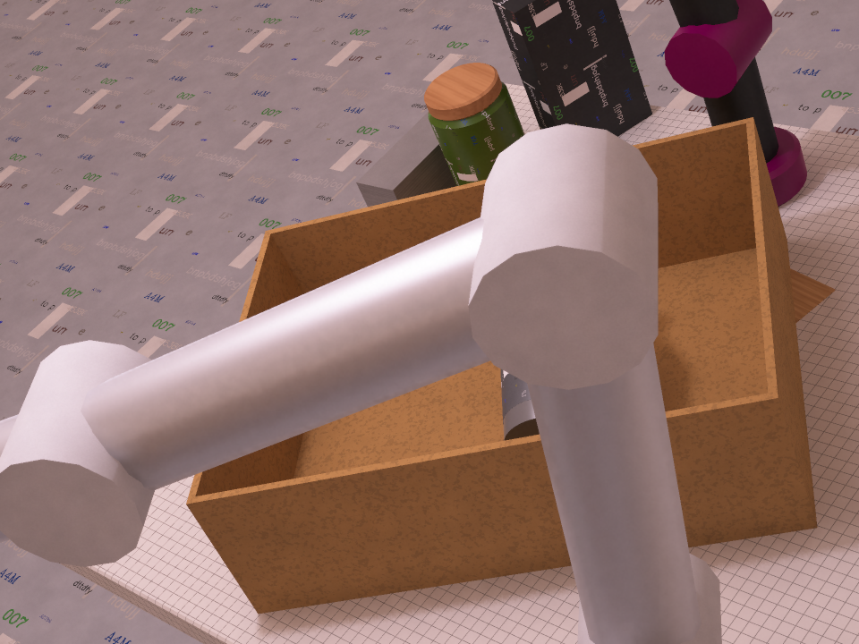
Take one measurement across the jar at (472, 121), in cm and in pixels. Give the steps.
Real size ≈ 7.1 cm
Opposite edges: (437, 137), (512, 105)
Size in the image = √((512 - 437)² + (137 - 105)²) = 82 px
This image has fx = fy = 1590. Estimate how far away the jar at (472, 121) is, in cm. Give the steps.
Depth = focal length · real size / size in the image = 1590 · 7.1 / 82 = 137.7 cm
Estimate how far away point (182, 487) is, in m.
1.285
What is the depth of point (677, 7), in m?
1.199
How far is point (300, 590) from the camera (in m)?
1.126
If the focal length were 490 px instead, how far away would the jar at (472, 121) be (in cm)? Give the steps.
Depth = focal length · real size / size in the image = 490 · 7.1 / 82 = 42.4 cm
